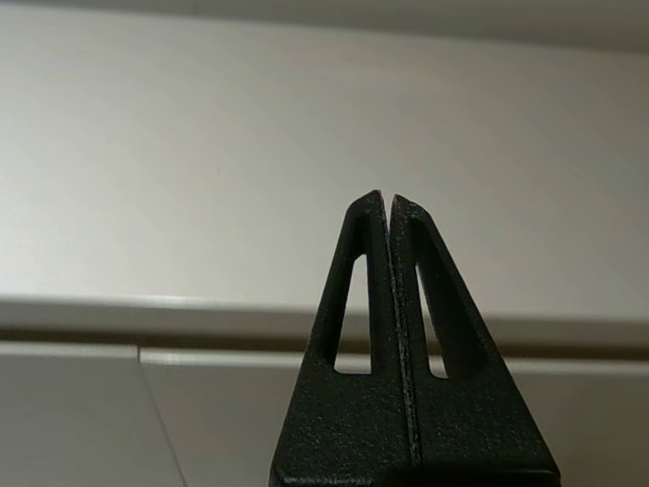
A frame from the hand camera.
Looking through the camera, the surface at (113, 310) is about 27 cm away.
In this image, the depth of the surface at (279, 391) is roughly 32 cm.
In this image, the depth of the surface at (33, 429) is roughly 35 cm.
The surface at (498, 190) appears at a camera distance of 33 cm.
The estimated depth of the surface at (243, 132) from the camera is 34 cm.
Relative to the camera, the surface at (610, 153) sits at a depth of 36 cm.
The surface at (228, 123) has a depth from the camera of 34 cm.
Taking depth into account, the surface at (610, 153) and the surface at (243, 132) are 25 cm apart.
